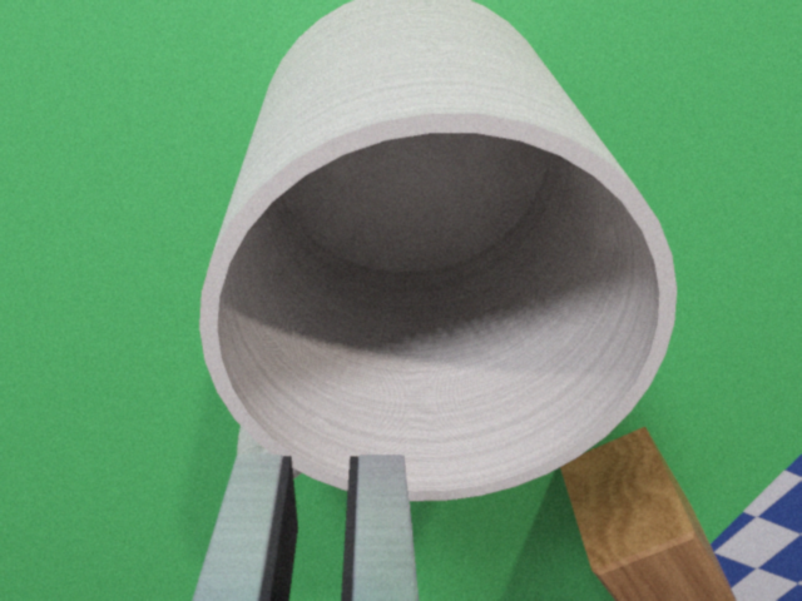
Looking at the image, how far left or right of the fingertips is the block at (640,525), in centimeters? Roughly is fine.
Around 10 cm to the right.

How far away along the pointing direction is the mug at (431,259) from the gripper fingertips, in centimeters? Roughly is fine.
11 cm forward.

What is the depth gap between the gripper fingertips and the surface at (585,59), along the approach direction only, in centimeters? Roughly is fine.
Close to 12 cm.

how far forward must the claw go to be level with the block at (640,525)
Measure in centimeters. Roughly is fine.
Approx. 8 cm.

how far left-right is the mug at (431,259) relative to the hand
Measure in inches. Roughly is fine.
About 1 in to the right, I think.

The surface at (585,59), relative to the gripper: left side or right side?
It's right for the surface at (585,59).

